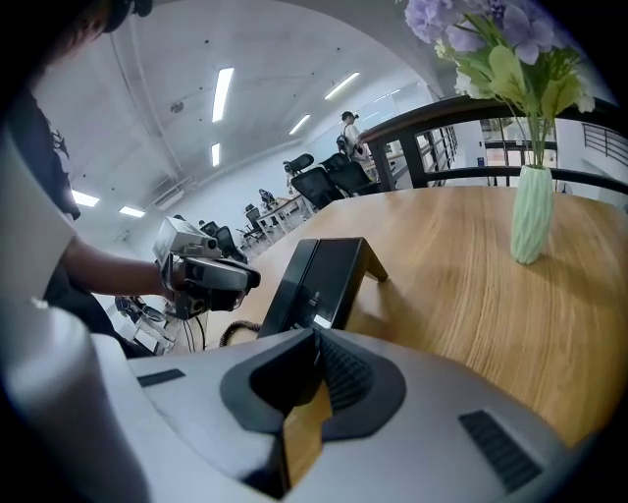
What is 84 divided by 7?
84 divided by 7 is 12.
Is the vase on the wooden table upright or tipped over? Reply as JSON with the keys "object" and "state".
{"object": "vase", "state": "upright"}
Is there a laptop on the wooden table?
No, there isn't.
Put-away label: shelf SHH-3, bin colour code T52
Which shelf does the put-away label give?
The label gives shelf SHH-3.
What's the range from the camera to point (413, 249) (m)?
0.24 m
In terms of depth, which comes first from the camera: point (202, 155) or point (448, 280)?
Point (448, 280)
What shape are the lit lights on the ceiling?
Long, thin rectangles
